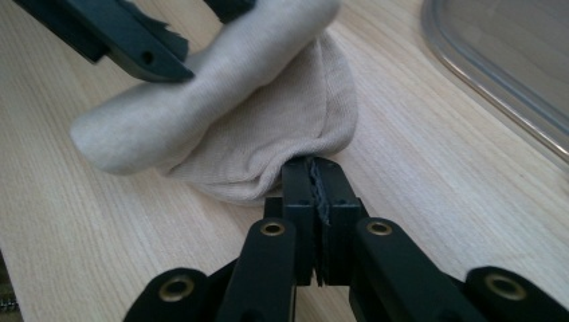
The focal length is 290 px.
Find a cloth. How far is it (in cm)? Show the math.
Location: (269, 126)
Endpoints: (194, 53), (275, 178)
Size in the image = sqrt((275 - 194)**2 + (178 - 53)**2) = 149 px
Actual size ~ 4.2 cm
Distance from the camera = focal length * actual size / size in the image = 290 * 4.2 / 149 = 8.2 cm
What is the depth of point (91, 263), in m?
0.11
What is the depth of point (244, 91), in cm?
8.0
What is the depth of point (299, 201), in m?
0.07
